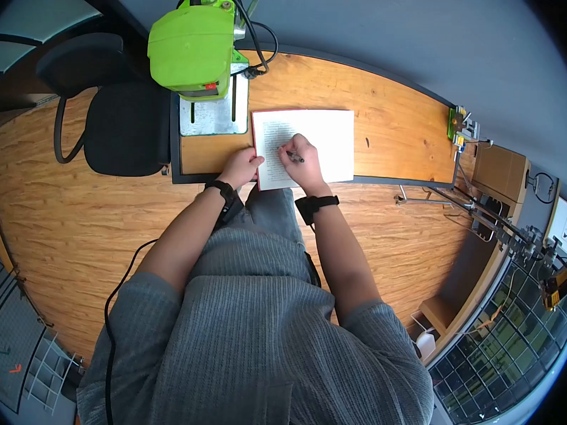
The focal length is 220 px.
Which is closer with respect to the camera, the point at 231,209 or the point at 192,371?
the point at 192,371

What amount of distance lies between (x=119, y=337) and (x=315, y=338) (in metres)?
0.241

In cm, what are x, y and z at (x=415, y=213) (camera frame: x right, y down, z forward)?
(145.0, 0.5, 207.1)

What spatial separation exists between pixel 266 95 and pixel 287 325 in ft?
1.745

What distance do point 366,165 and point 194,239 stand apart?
57.3cm

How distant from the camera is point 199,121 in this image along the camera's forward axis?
18.62 inches

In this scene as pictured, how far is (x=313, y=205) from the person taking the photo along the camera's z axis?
1.598ft

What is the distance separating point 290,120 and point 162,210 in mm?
1245

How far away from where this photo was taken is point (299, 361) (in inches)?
8.40

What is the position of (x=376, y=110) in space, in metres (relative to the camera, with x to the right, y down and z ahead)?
(0.309, -0.333, 0.610)

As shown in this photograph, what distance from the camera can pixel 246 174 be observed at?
50.2 cm

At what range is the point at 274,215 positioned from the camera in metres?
0.599

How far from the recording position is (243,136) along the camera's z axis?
550 millimetres

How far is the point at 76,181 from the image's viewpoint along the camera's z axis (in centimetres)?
108.0

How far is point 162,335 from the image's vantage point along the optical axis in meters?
0.197

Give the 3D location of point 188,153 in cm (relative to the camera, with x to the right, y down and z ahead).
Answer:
(-25.1, -16.0, 52.7)

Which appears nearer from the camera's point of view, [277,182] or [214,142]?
[214,142]

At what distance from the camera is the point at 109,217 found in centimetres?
128.6

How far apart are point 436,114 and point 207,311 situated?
40.43 inches

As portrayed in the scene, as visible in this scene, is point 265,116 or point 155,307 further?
point 265,116

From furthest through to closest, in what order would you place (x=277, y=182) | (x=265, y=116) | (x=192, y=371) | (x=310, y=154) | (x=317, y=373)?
(x=277, y=182) → (x=265, y=116) → (x=310, y=154) → (x=317, y=373) → (x=192, y=371)

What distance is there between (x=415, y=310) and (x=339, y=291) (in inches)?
164.48

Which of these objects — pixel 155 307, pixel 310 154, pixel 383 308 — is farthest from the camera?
pixel 310 154
